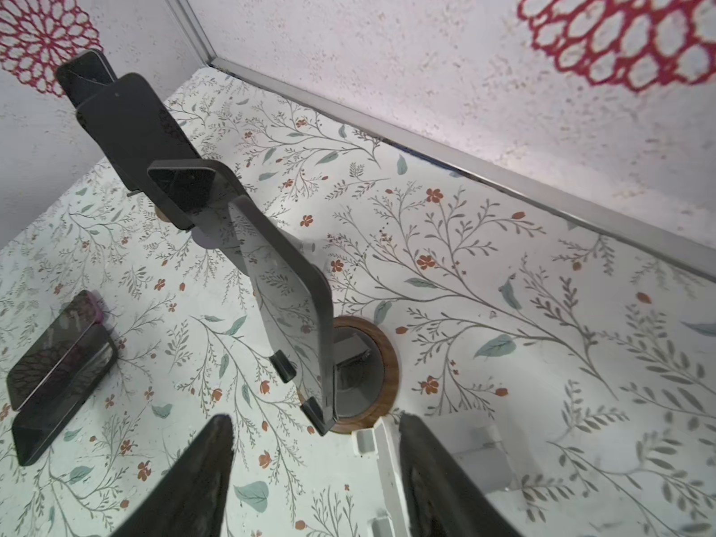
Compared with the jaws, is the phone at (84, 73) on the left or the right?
left
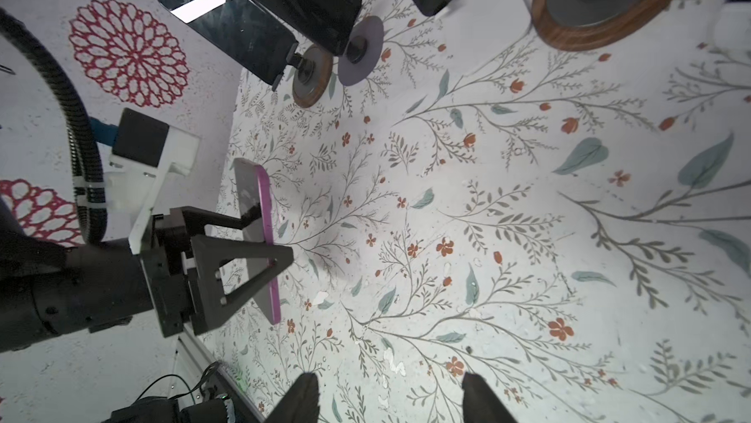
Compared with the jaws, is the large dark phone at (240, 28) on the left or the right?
left
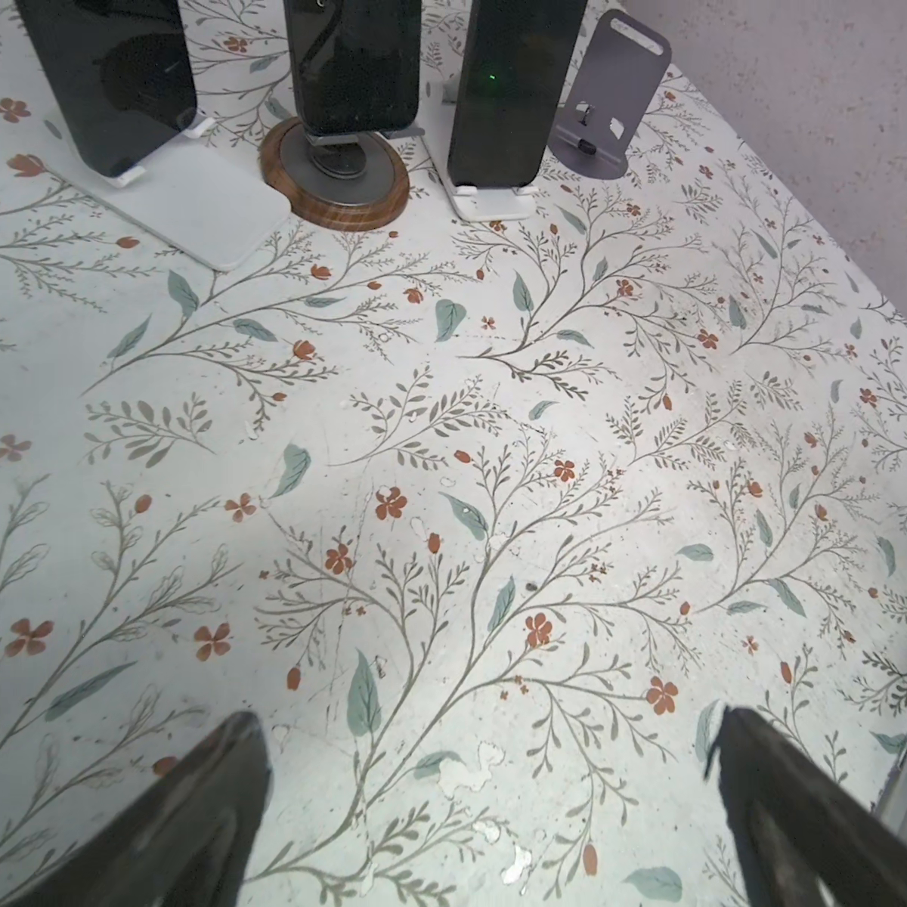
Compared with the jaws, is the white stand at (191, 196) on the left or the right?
left
